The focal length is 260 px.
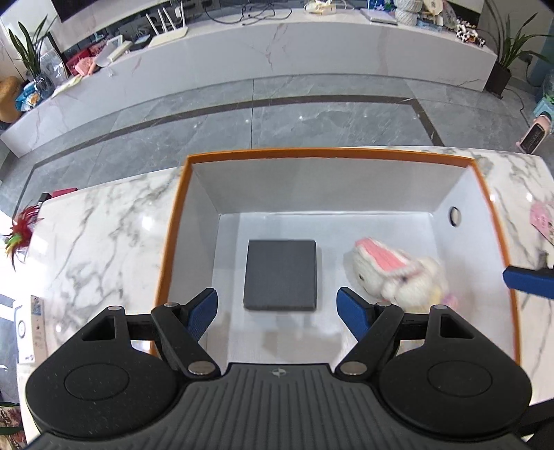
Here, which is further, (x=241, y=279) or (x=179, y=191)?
(x=241, y=279)

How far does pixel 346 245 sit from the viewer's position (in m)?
0.297

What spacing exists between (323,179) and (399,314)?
0.186 meters

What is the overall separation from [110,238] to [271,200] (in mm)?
253

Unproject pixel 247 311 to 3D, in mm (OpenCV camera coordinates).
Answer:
(-34, 87, 274)

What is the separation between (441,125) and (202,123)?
1072mm

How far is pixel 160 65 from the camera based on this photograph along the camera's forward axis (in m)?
0.974

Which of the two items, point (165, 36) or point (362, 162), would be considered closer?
point (362, 162)

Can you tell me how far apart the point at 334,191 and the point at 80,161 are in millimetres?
1377

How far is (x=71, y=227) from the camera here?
35.0cm

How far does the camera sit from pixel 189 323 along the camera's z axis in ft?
0.326

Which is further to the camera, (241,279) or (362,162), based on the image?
(241,279)

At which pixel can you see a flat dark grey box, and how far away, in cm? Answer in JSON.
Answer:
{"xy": [280, 275], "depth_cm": 25.6}

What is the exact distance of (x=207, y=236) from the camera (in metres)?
0.281

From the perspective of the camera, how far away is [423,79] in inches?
42.67

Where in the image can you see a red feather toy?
(21, 228)

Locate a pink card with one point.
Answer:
[544, 222]

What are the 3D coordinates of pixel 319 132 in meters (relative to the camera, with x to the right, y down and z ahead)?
(0.155, -0.384, 0.936)

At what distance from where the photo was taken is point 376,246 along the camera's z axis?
0.771 ft

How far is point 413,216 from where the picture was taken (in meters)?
0.305
